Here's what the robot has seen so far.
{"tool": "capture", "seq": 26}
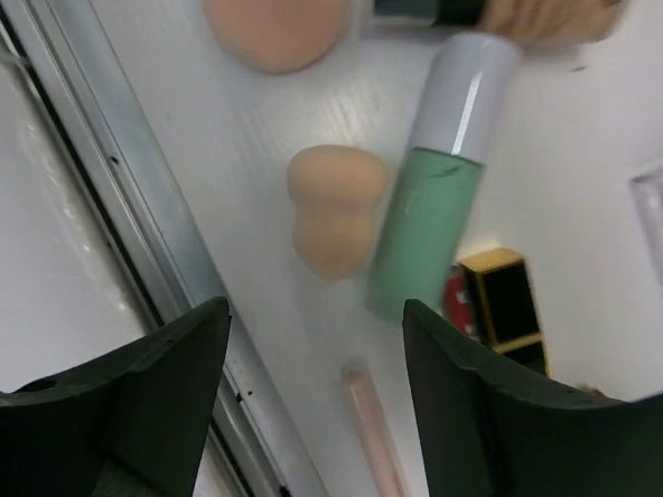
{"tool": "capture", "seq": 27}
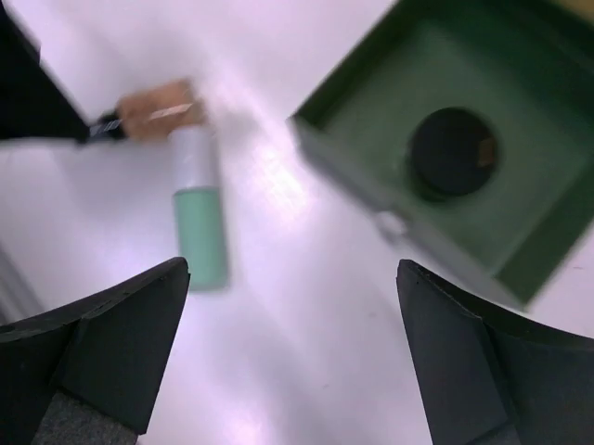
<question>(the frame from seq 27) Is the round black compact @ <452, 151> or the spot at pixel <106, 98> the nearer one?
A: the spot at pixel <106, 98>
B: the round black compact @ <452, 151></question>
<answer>B</answer>
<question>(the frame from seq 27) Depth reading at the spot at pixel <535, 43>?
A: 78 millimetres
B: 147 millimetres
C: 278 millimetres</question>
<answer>C</answer>
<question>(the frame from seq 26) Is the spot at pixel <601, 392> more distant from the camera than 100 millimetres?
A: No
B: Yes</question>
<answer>B</answer>
